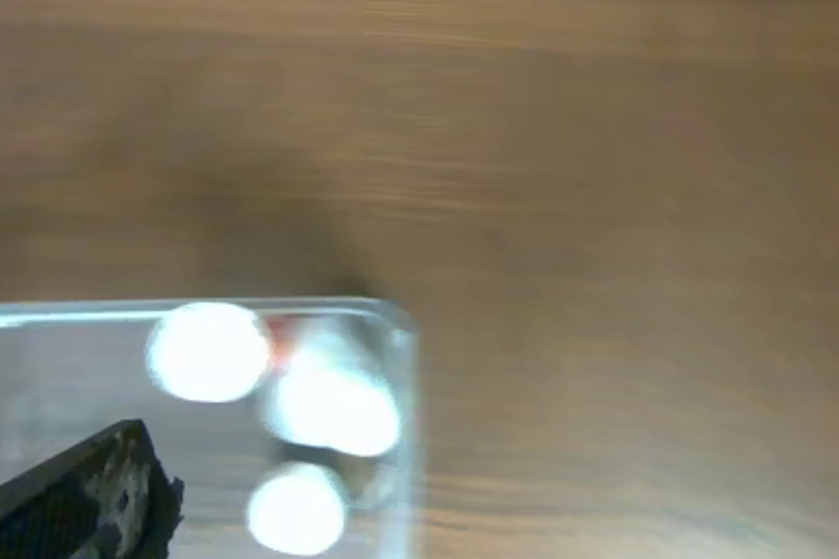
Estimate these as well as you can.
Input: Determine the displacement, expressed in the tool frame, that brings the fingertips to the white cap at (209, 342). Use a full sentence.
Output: Measured from the fingertips in the gripper's own frame, the white cap at (209, 342) lies 4.1 in left, 3.1 in down and 5.3 in forward.
